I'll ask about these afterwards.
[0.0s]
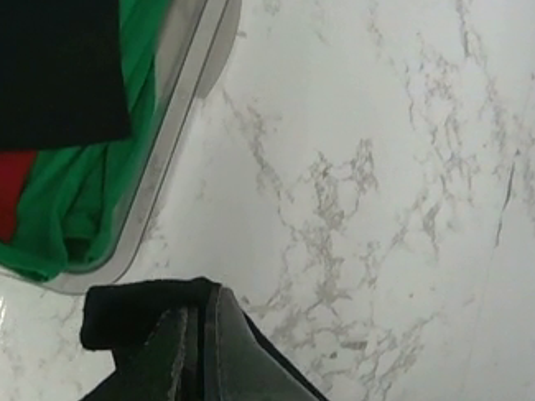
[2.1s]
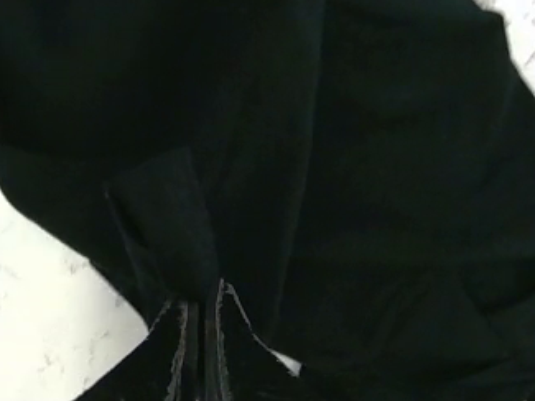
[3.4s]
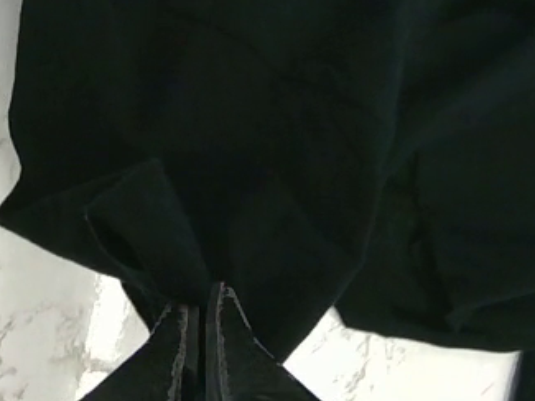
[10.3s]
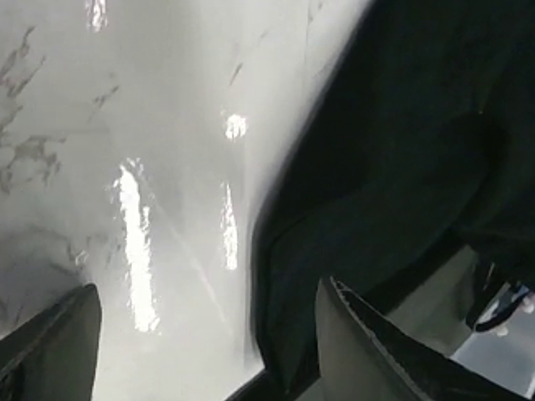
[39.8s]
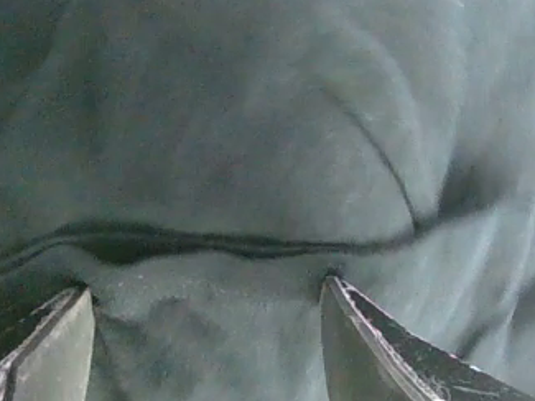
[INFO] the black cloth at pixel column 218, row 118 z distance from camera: 5.4 inches
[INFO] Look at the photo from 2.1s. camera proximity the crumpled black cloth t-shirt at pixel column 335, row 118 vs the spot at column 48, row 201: the spot at column 48, row 201
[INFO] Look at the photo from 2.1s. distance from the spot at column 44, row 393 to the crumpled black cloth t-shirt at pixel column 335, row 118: 8.6 inches
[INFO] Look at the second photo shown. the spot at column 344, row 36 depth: 13.3 inches
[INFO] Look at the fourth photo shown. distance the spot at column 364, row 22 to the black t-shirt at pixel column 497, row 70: 2.3 inches
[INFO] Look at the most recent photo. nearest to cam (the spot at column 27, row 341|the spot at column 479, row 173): the spot at column 27, row 341
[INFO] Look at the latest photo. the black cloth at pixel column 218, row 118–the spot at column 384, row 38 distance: 1.7 inches
